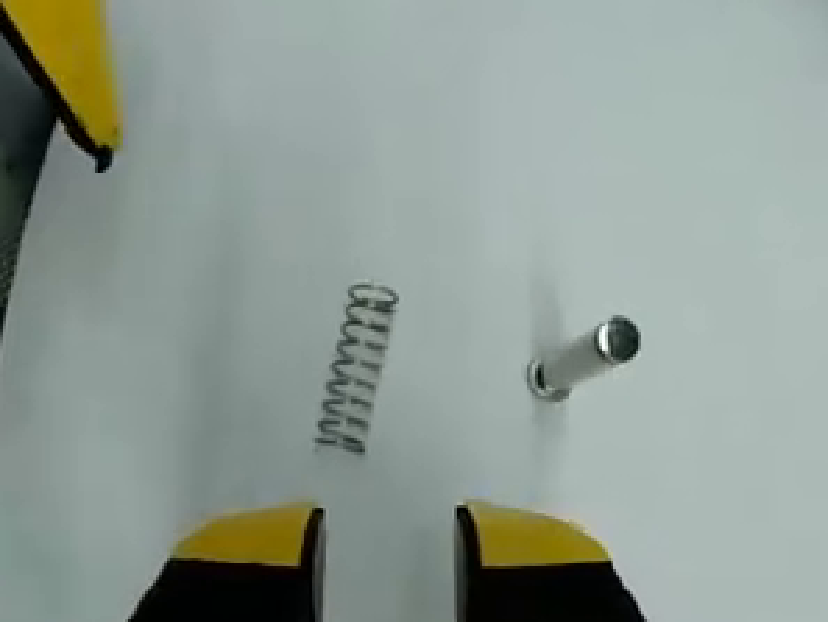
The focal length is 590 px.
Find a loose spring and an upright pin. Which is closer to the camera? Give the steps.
Loose spring: pixel (352, 372), depth ≈ 18.1 cm
Upright pin: pixel (584, 355), depth ≈ 14.0 cm
Compare the depths: 14.0 < 18.1
Closer: upright pin
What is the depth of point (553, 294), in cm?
19.2
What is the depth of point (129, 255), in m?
0.20
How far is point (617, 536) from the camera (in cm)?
16.1
